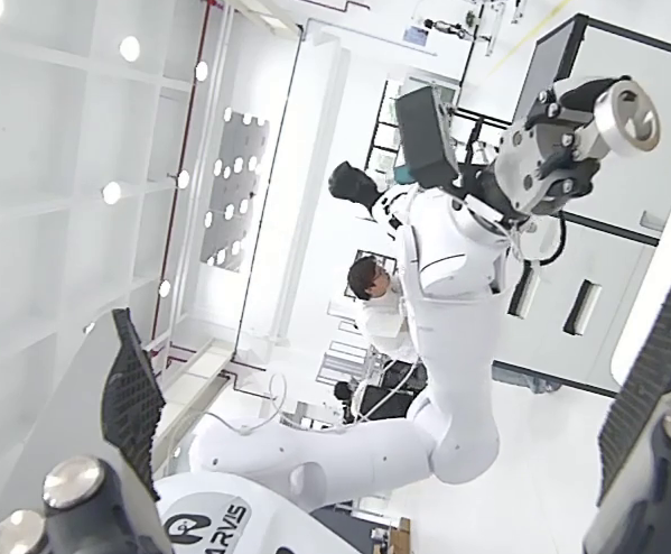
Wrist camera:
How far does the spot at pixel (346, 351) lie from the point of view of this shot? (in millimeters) 6528 mm from the camera.
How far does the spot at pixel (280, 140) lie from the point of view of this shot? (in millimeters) 6534 mm from the camera.
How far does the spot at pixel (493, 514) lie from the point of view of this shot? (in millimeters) 3486 mm from the camera.
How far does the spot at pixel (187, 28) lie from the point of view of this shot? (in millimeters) 5980 mm from the camera.
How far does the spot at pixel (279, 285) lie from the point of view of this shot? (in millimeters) 6805 mm from the camera.
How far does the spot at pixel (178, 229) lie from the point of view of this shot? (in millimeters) 6574 mm from the camera.
